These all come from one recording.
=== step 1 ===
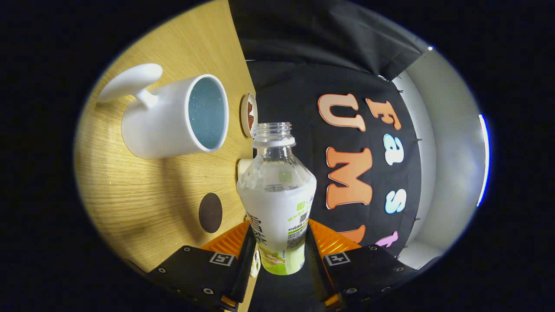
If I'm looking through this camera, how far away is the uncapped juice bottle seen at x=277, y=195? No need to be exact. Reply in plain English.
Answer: The camera is separated from the uncapped juice bottle seen at x=277, y=195 by 0.08 meters.
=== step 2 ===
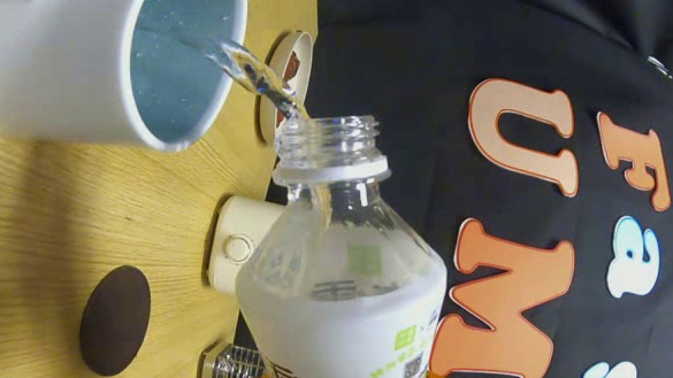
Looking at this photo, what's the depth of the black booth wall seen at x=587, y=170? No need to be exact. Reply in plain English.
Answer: The depth of the black booth wall seen at x=587, y=170 is 0.78 meters.
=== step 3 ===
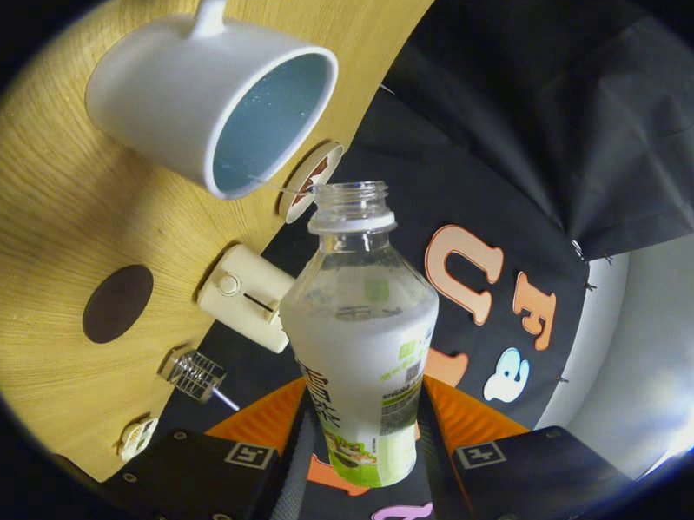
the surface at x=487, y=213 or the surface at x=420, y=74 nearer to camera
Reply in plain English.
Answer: The nearer to the camera, of the surface at x=487, y=213 and the surface at x=420, y=74, is the surface at x=420, y=74.
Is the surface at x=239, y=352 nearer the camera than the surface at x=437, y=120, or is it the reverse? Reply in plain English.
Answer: For the surface at x=239, y=352 versus the surface at x=437, y=120, closer to the camera is the surface at x=239, y=352.
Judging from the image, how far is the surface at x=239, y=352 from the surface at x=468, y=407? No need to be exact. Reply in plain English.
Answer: Taking depth into account, the surface at x=239, y=352 and the surface at x=468, y=407 are 0.61 meters apart.
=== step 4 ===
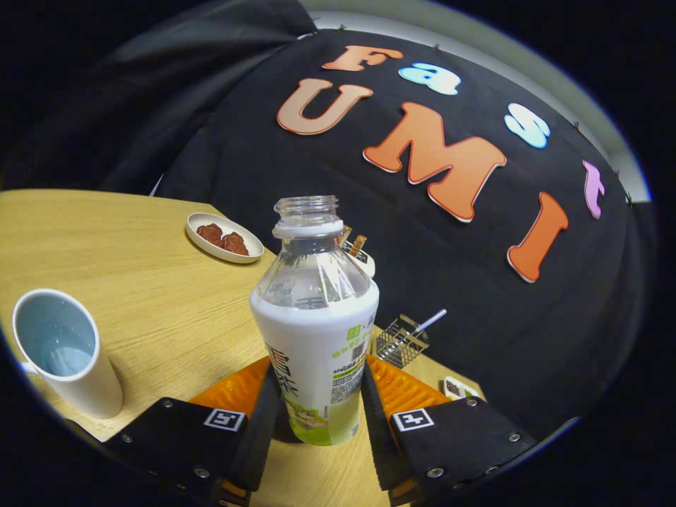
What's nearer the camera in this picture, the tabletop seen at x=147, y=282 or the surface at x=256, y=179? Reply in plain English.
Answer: From the camera's viewpoint, the closer of the tabletop seen at x=147, y=282 and the surface at x=256, y=179 is the tabletop seen at x=147, y=282.
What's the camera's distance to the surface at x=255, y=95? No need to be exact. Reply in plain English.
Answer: The camera sees the surface at x=255, y=95 at a depth of 0.67 meters.
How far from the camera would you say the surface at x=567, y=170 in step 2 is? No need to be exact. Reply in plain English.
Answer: From where the picture was taken, the surface at x=567, y=170 in step 2 is about 0.77 meters away.
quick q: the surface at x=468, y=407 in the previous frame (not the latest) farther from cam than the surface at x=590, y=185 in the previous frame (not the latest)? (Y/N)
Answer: N
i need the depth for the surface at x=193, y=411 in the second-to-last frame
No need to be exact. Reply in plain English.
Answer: The estimated depth of the surface at x=193, y=411 in the second-to-last frame from the camera is 0.53 meters.
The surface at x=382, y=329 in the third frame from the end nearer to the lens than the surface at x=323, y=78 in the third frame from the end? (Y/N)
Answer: Y
